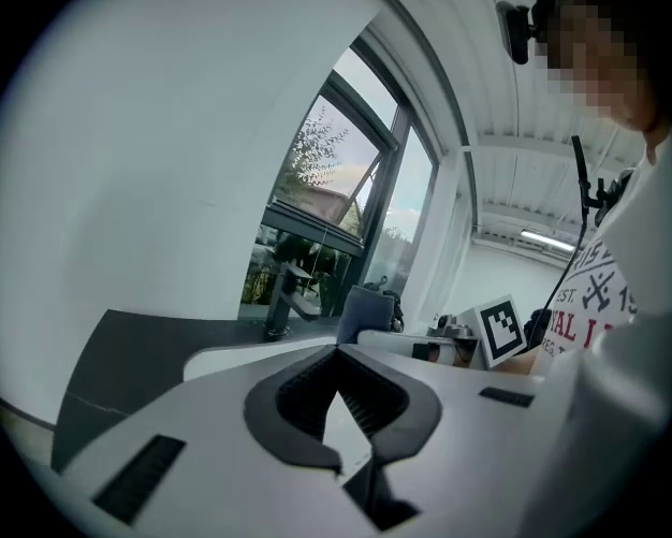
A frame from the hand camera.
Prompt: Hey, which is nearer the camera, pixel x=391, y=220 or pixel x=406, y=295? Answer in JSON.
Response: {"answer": "pixel x=391, y=220"}

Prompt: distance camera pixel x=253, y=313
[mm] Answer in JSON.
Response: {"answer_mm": 875}

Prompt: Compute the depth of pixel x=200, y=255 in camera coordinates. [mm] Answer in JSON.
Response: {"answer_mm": 306}

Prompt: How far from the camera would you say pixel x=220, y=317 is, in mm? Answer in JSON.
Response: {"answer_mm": 370}

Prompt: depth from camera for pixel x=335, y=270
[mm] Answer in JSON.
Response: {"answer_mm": 1161}

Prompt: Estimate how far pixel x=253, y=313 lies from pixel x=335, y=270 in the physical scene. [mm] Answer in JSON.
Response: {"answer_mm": 610}

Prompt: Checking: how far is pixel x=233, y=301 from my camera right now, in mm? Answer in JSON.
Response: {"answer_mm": 386}

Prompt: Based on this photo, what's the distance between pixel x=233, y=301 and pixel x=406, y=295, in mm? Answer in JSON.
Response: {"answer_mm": 1675}

